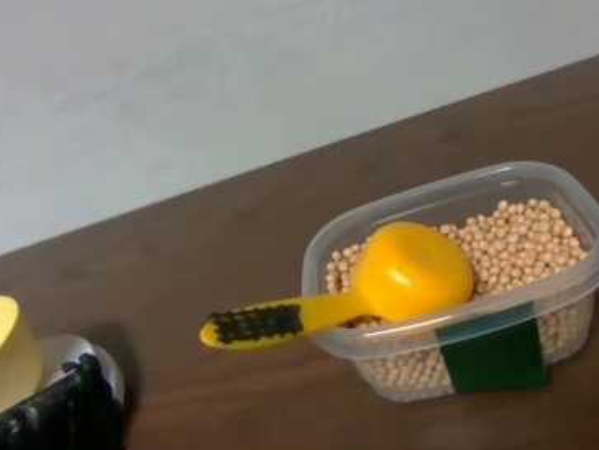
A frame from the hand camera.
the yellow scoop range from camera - 26.8 cm
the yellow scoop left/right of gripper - right
